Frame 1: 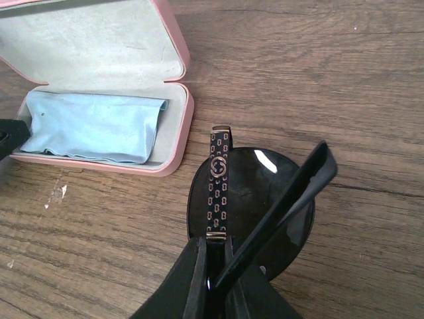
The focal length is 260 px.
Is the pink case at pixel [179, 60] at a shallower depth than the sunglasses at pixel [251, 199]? No.
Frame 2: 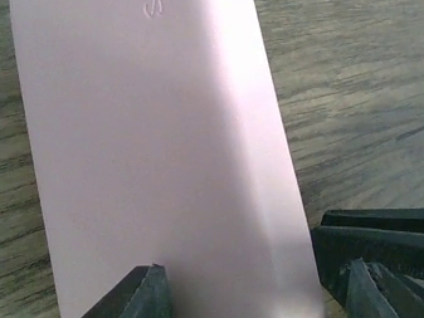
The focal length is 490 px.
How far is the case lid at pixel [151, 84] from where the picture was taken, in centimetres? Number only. 9.8
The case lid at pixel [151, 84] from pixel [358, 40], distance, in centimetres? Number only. 14.9
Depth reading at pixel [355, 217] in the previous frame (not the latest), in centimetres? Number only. 14.0
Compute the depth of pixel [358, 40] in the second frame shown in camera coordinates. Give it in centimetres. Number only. 21.8
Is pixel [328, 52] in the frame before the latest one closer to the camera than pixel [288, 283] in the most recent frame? No.
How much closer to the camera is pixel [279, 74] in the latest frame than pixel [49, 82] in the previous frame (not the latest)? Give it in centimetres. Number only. 3.3
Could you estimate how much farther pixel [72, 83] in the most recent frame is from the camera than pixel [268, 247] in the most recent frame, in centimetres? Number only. 3.3
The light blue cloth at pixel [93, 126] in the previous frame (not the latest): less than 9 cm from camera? No.
